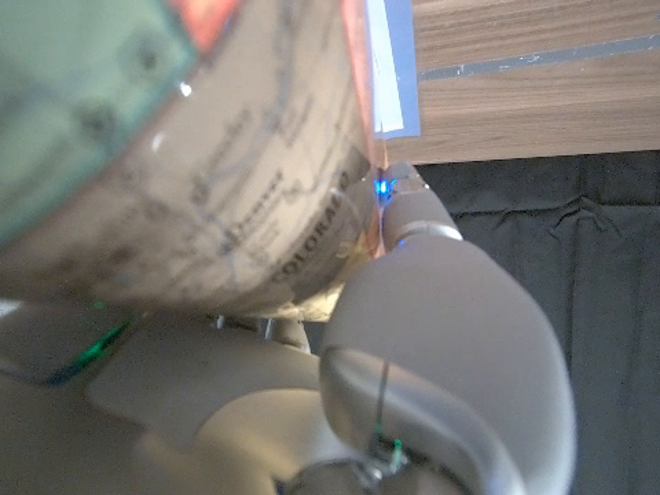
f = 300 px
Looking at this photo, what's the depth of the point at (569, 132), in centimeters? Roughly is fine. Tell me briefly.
Close to 45 centimetres.
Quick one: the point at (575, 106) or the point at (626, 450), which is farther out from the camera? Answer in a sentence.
The point at (626, 450) is farther.
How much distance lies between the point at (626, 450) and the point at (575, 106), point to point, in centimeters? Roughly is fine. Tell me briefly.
About 60 centimetres, straight-line.
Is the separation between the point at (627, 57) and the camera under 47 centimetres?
yep
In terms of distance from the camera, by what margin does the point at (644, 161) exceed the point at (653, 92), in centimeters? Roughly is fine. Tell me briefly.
by 22 centimetres
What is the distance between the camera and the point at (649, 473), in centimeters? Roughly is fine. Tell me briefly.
About 60 centimetres.
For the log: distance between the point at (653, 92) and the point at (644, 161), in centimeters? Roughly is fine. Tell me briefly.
Somewhere around 30 centimetres.
